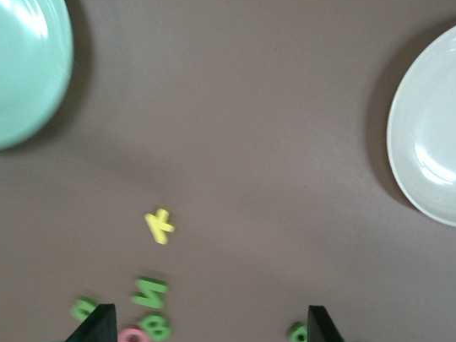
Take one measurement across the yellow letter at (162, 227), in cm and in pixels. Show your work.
Physical size ~ 3.0 cm
Edges: (155, 213), (167, 238)
Size in pixels = sqrt((167 - 155)**2 + (238 - 213)**2) = 28 px
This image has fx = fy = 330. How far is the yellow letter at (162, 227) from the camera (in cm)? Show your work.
Distance from the camera = focal length * physical size / size in pixels = 330 * 3.0 / 28 = 35.4 cm
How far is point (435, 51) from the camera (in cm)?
29.7
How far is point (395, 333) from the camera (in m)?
0.386
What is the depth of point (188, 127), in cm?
32.3
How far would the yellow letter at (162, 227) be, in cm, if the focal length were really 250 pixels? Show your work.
Distance from the camera = focal length * physical size / size in pixels = 250 * 3.0 / 28 = 26.8 cm
